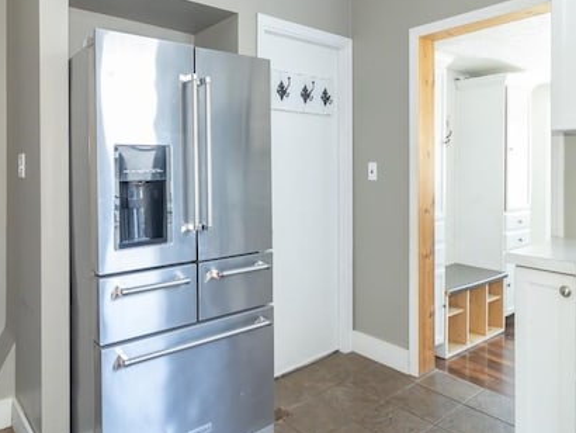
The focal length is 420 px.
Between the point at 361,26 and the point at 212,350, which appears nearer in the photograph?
the point at 212,350

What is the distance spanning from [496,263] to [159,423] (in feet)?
11.0

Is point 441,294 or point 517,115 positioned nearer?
point 441,294

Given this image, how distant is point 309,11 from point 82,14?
148cm

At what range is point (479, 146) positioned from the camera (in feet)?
13.9

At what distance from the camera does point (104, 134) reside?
160 centimetres

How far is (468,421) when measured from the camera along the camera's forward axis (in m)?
2.56

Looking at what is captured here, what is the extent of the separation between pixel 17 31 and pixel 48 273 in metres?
1.29

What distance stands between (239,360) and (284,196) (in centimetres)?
114

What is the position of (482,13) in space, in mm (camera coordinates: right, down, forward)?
(1101, -1169, 2451)

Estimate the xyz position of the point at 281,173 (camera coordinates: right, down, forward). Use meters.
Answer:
(-0.05, -0.30, 2.84)

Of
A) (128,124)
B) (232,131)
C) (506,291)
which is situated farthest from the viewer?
(506,291)

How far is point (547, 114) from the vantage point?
4786 millimetres

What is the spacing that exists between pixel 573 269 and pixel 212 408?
159cm

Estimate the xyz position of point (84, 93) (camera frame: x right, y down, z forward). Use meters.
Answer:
(-0.86, -0.52, 1.66)

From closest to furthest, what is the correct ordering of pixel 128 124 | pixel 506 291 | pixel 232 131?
pixel 128 124 → pixel 232 131 → pixel 506 291

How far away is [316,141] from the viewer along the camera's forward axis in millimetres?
3050

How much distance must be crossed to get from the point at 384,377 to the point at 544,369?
128 cm

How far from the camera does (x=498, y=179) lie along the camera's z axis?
413 centimetres

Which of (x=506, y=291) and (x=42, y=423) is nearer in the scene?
(x=42, y=423)

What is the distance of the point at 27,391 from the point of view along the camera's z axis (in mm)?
2076

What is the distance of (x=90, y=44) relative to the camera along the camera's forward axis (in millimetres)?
1600

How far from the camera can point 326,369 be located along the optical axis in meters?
3.10
